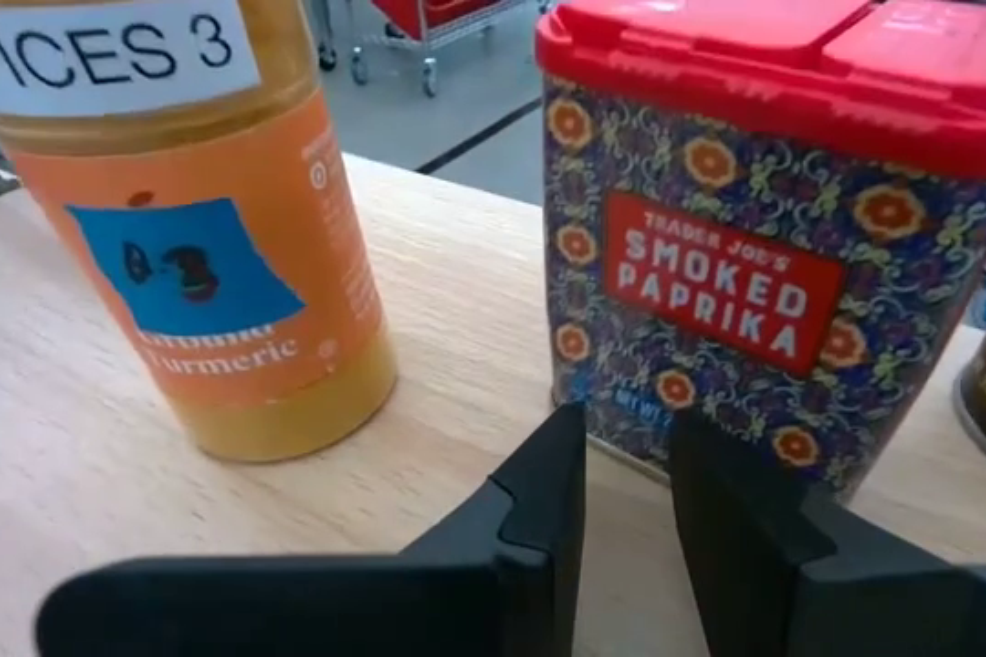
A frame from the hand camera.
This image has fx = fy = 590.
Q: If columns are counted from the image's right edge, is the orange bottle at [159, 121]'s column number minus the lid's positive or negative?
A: positive
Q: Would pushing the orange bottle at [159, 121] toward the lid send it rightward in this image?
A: yes
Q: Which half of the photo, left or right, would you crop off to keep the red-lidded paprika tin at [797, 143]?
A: left
